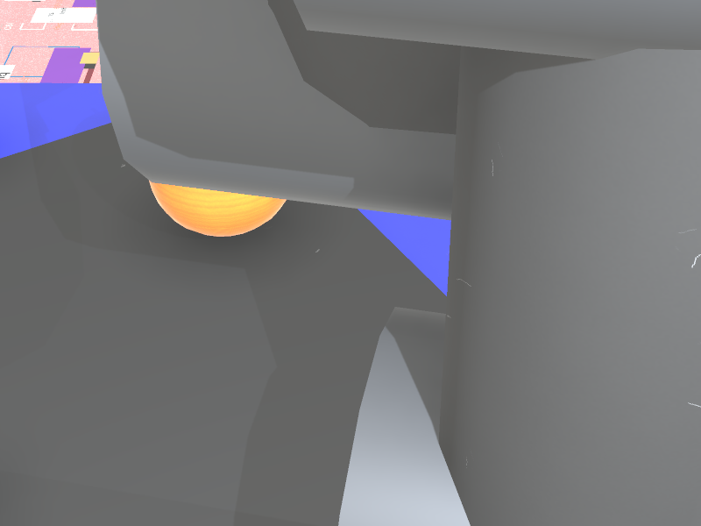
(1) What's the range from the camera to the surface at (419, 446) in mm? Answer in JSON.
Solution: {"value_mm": 257}
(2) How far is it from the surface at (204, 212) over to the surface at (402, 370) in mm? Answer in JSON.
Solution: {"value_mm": 343}
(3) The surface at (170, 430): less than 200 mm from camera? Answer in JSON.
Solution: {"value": false}
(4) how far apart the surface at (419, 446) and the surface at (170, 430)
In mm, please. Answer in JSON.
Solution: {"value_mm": 294}
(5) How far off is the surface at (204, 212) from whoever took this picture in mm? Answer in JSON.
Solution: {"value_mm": 598}
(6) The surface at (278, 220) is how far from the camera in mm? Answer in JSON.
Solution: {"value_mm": 649}
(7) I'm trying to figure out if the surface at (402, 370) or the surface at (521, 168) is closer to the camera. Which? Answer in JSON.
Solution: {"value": "surface at (521, 168)"}
